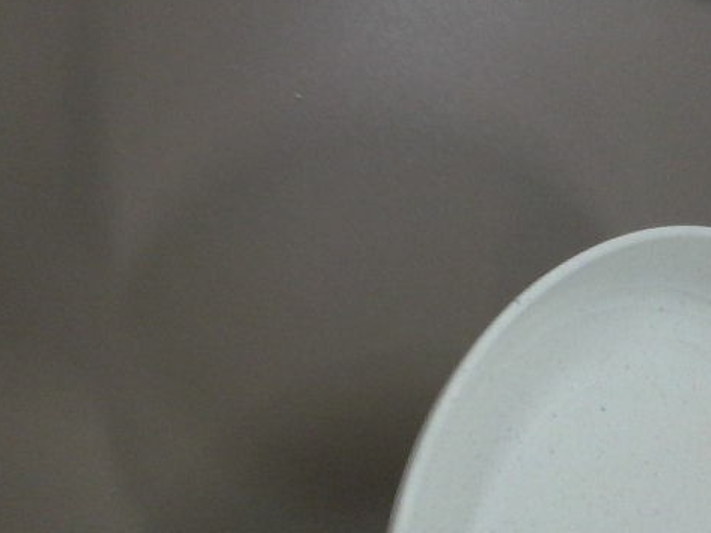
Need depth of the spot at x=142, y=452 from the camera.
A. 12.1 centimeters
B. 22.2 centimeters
B.
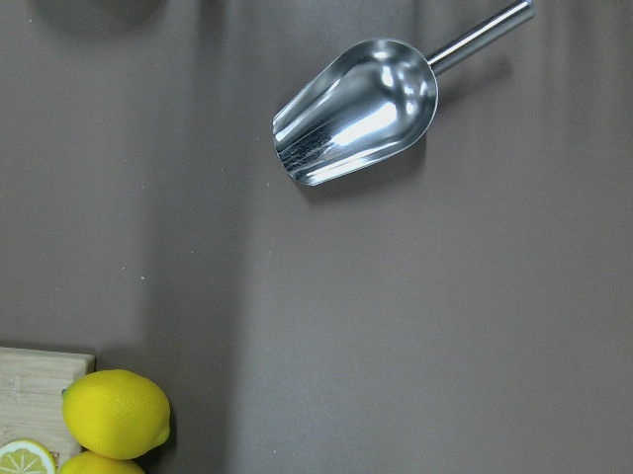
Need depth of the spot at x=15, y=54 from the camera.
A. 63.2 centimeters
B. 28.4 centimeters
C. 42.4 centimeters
C.
